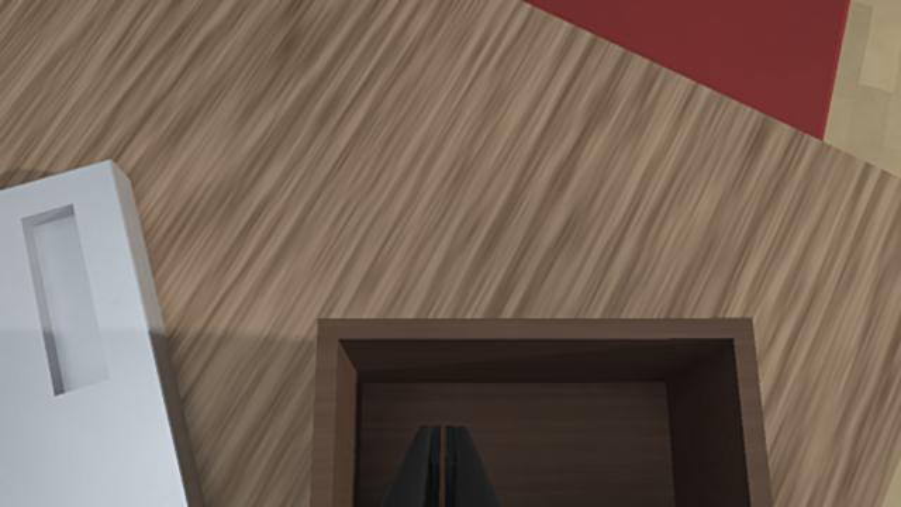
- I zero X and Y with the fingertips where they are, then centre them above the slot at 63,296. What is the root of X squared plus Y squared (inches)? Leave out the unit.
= 4.6
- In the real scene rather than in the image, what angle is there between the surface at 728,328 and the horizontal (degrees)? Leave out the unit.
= 0
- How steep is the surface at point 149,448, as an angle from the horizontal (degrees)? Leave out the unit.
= 0
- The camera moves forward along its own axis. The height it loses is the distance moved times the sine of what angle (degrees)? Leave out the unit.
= 73
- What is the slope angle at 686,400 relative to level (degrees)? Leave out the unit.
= 90
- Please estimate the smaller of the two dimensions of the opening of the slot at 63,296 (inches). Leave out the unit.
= 0.6
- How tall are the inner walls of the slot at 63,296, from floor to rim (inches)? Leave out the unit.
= 0.3
